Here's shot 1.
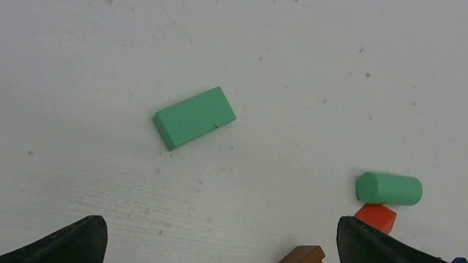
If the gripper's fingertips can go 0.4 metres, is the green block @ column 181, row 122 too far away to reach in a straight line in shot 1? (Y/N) N
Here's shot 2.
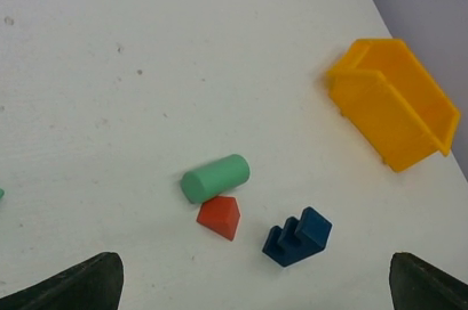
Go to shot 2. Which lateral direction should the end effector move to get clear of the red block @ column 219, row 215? right
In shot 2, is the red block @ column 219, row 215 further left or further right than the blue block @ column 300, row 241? left
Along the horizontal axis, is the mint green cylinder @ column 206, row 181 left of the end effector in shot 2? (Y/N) Y
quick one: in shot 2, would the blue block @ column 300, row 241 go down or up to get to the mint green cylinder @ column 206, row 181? up
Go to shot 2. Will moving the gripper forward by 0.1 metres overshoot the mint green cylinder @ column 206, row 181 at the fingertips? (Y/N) N
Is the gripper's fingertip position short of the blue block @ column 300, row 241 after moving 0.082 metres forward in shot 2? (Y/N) Y
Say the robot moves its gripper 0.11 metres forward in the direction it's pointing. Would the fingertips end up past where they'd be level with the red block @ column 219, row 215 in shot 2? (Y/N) N
